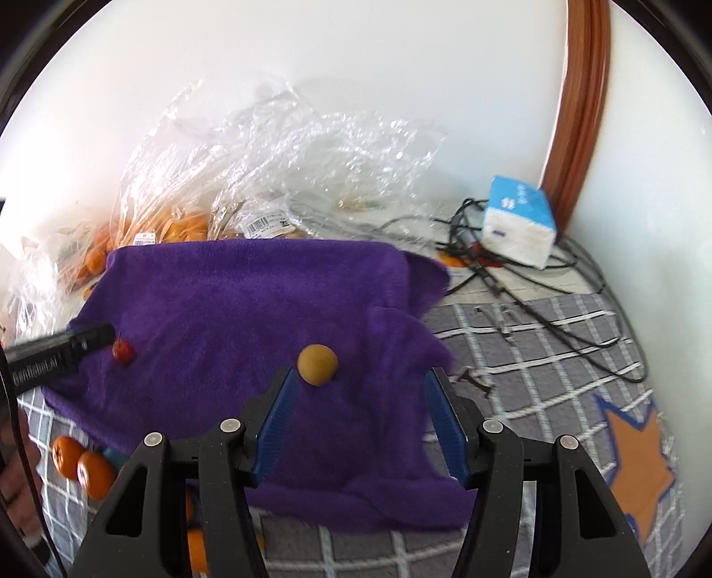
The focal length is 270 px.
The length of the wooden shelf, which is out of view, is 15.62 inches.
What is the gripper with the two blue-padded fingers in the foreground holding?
Nothing, it's open and empty
ok so the spot at pixel (285, 107) and the small yellow-orange round fruit seen at (317, 365), which one is further away from the camera in this shot
The spot at pixel (285, 107)
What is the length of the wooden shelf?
15.62 inches
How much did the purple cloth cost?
The photo doesn't show what the purple cloth cost, so I can't tell.
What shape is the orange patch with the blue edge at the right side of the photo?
A star
